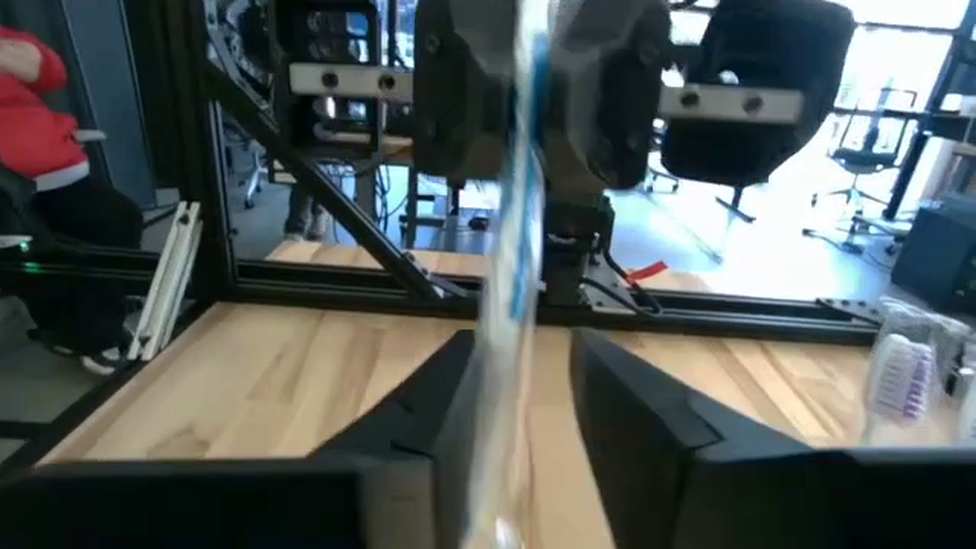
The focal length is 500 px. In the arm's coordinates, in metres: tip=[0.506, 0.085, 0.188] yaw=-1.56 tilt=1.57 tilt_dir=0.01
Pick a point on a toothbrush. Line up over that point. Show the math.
Toothbrush: at (903, 360)
Where the gripper would land: below the picture
Offset right in the picture ≈ 0.147 m
Offset up in the picture ≈ 0.063 m
Picture right, in the arm's axes = (cos(yaw), sin(yaw)) = (cos(-1.56), sin(-1.56)) = (0.011, -1.000)
Picture up, in the arm's axes = (-sin(yaw), cos(yaw)) = (1.000, 0.011)
Move = offset right × picture right + offset up × picture up = 0.147 × (0.011, -1.000) + 0.063 × (1.000, 0.011) = (0.065, -0.146) m
New position = tip + move = (0.506, 0.085) + (0.065, -0.146) = (0.571, -0.061) m
Distance to move = √(0.065² + (-0.146)²) = 0.160 m
Lined up already (within 0.02 m)? 0.160 ≥ 0.02, so no
